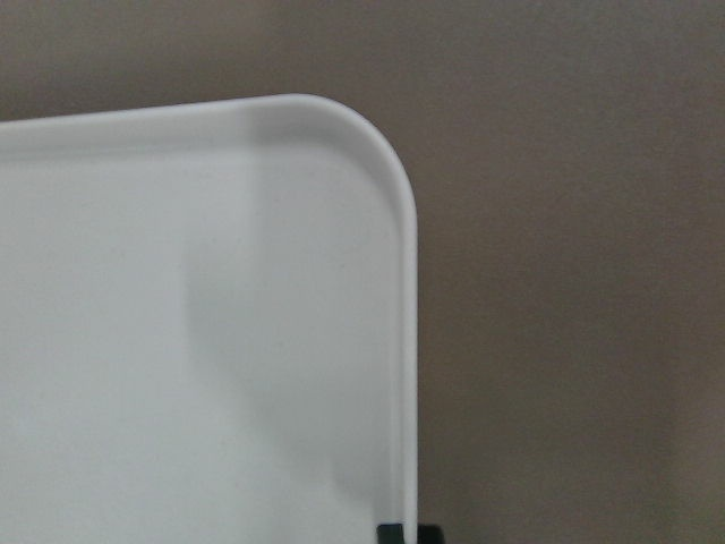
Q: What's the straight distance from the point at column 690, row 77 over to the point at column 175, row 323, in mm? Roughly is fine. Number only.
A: 195
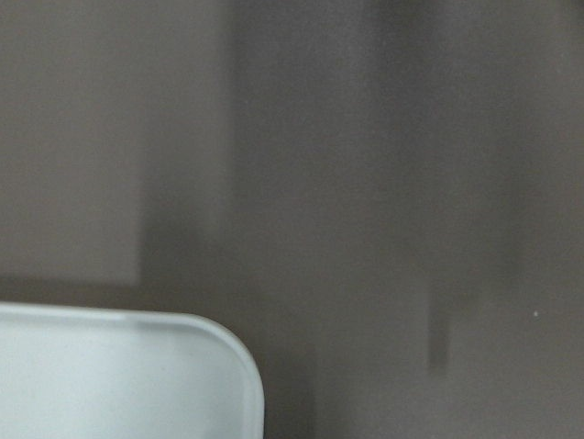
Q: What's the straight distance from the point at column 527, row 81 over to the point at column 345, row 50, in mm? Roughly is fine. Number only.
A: 75
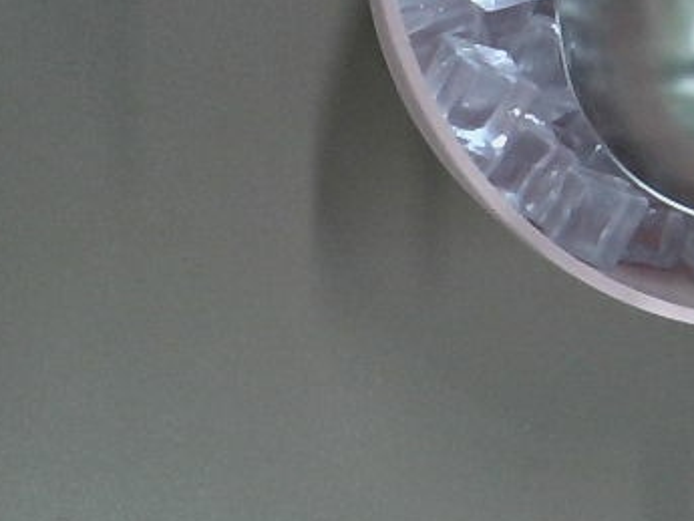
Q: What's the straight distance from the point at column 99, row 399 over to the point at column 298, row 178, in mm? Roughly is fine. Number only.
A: 96
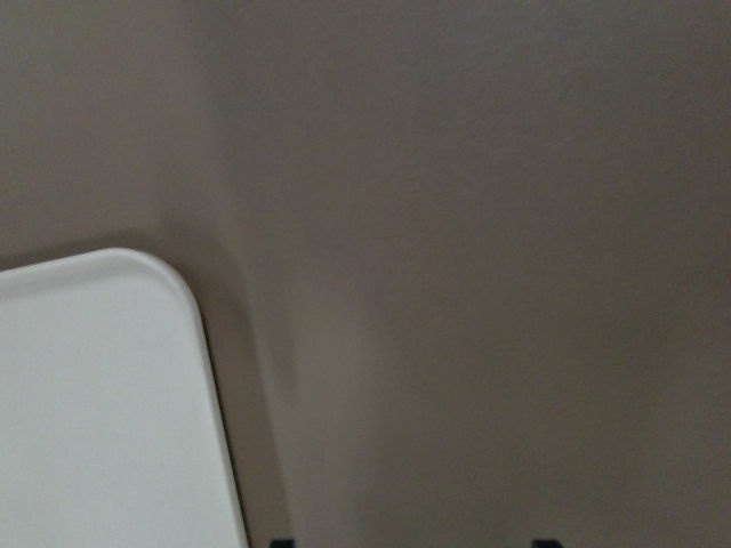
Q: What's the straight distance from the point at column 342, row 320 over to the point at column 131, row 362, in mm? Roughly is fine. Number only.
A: 101
